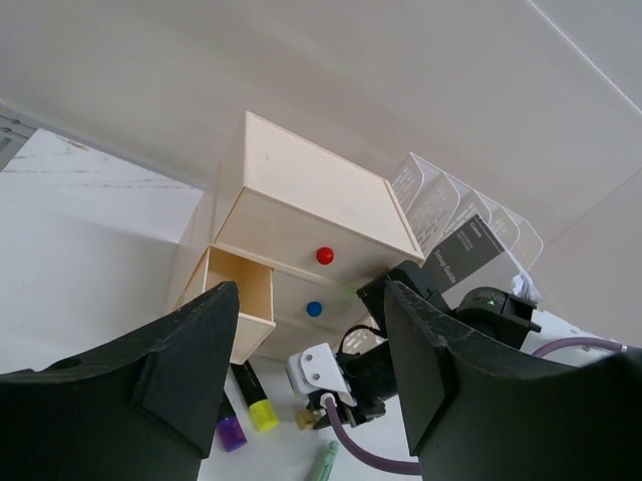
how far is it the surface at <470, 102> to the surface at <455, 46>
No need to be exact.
11 cm

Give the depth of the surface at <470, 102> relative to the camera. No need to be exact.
71 cm

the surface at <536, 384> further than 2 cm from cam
Yes

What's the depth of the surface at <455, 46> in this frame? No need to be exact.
65 cm

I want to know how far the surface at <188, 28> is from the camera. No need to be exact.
57 cm

